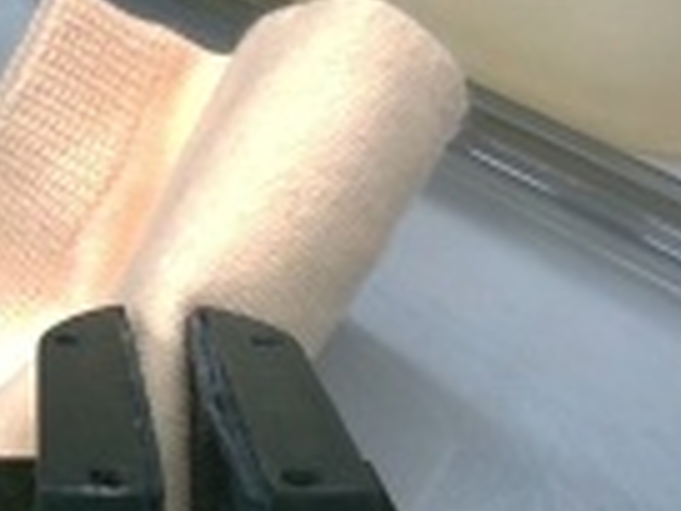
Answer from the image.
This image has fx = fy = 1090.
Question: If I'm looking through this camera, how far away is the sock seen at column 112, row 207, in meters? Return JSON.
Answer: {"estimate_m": 0.135}

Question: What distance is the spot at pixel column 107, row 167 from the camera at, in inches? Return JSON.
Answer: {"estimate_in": 5.3}

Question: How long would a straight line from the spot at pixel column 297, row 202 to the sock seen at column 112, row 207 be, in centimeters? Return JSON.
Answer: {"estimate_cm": 3.5}

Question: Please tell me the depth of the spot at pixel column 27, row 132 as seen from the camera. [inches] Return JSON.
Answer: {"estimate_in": 5.1}

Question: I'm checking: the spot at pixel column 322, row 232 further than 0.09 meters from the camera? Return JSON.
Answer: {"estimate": true}

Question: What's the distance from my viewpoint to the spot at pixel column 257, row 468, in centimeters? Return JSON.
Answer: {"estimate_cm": 7.8}

